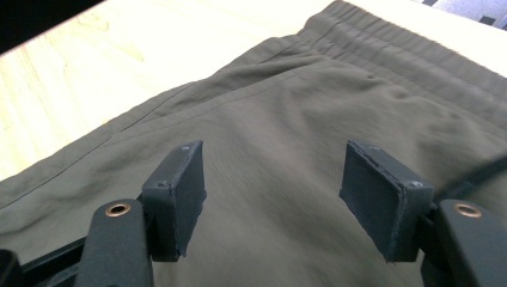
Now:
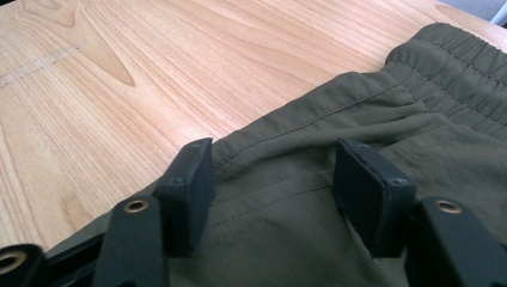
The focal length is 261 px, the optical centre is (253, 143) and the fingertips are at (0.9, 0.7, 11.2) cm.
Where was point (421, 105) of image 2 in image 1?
[315, 52]
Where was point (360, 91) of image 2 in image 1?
[276, 48]
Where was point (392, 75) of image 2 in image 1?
[299, 36]
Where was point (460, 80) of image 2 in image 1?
[343, 35]
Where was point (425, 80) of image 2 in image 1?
[321, 37]
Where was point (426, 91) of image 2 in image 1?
[320, 44]
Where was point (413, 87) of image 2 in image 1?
[313, 42]
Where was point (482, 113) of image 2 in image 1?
[355, 53]
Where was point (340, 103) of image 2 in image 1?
[263, 57]
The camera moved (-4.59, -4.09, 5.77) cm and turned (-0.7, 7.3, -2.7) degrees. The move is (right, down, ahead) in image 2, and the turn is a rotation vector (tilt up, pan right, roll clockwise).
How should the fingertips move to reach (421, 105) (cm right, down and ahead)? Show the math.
In image 1: (315, 52)
Lens distortion: small
With the camera's turn undone = (315, 52) rotated by (0.7, -7.3, 2.7) degrees = (285, 53)
Disparity in x = 285 - 421 = -136 px
Pixels from centre = 285 - 253 = 32 px
Depth = (focal length · move right - pixels from centre · move ahead) / disparity = (261 · (-4.59) - 32 · 5.77) / (-136) = (-1197.99 - 184.64) / (-136) = -1382.63 / (-136) = 10.2 cm
Right of the camera = (x - centre x) · depth / focal length = (421 - 253) · 10.2 / 261 = 6.6 cm
Down from the camera = (y - centre y) · depth / focal length = (105 - 143) · 10.2 / 261 = -1.5 cm
From the fingertips = (right, down, depth) - fingertips = (6.6, -1.5, 10.2) - (0.9, 0.7, 11.2) = (5.7, -2.2, -1.0) cm
Would the fingertips close on that exact spot? no
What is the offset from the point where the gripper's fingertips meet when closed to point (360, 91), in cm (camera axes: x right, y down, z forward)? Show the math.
In image 1: (276, 48)
Lens distortion: small
With the camera's turn undone = (276, 48) rotated by (0.7, -7.3, 2.7) degrees = (247, 45)
Disparity in x = 247 - 360 = -113 px
Pixels from centre = 247 - 253 = -6 px
Depth = (focal length · move right - pixels from centre · move ahead) / disparity = (261 · (-4.59) - (-6) · 5.77) / (-113) = (-1197.99 - (-34.62)) / (-113) = -1163.37 / (-113) = 10.3 cm
Right of the camera = (x - centre x) · depth / focal length = (360 - 253) · 10.3 / 261 = 4.2 cm
Down from the camera = (y - centre y) · depth / focal length = (91 - 143) · 10.3 / 261 = -2.1 cm
From the fingertips = (right, down, depth) - fingertips = (4.2, -2.1, 10.3) - (0.9, 0.7, 11.2) = (3.3, -2.8, -0.9) cm
Would the fingertips close on that exact spot? no
